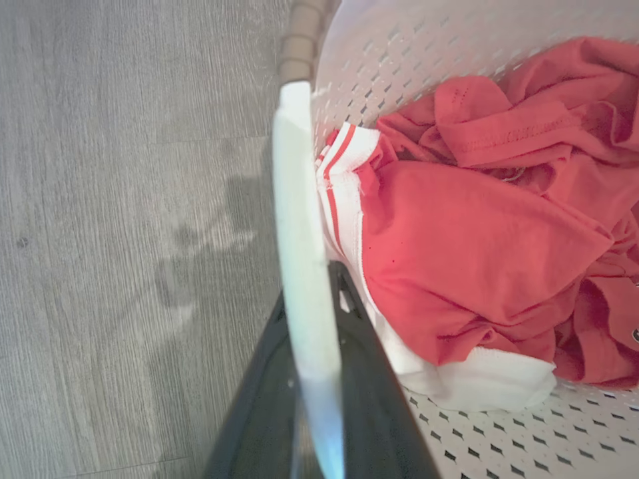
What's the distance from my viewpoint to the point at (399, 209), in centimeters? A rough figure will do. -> 18cm.
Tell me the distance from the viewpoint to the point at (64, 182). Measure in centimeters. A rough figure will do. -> 31cm.
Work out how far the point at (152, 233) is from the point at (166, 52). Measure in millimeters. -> 177mm.
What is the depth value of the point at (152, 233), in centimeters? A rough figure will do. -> 32cm.
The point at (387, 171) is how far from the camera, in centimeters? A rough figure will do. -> 19cm.
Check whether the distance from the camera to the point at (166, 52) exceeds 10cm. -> Yes.
